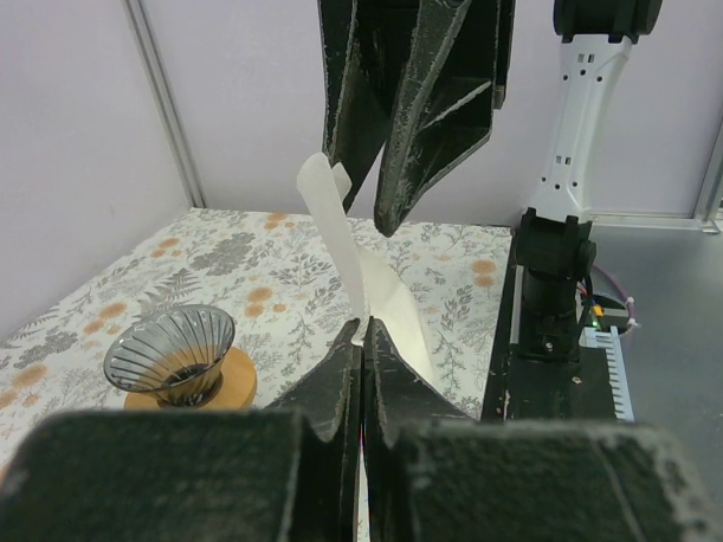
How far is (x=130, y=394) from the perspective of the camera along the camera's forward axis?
1.401 ft

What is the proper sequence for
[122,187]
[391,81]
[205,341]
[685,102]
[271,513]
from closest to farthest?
[271,513] < [391,81] < [205,341] < [685,102] < [122,187]

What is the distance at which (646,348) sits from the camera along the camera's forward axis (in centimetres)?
54.7

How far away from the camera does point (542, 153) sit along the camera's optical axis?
0.808 m

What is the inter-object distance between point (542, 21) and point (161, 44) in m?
0.709

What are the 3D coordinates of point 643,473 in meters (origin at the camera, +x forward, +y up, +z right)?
(0.032, -0.014, 0.020)

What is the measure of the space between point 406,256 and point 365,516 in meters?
0.724

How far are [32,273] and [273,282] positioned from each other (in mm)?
388

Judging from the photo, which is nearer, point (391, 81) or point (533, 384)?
point (391, 81)

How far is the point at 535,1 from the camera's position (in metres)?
0.691

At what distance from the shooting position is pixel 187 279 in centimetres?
79.5

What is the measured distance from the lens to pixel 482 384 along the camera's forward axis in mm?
532

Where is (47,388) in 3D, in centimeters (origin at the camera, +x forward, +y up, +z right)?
(60.7, -15.4, -41.0)

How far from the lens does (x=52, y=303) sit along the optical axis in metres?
0.781

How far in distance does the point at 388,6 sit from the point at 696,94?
730mm

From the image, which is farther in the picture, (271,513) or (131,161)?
(131,161)

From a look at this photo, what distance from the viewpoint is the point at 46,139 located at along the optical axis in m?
0.751

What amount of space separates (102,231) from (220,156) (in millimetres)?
291

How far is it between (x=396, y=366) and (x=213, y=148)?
1009 millimetres

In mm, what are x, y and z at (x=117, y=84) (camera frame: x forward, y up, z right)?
(867, 349, -457)

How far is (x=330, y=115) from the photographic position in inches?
6.41

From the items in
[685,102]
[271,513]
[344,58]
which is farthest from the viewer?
[685,102]

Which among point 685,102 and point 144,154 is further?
point 144,154
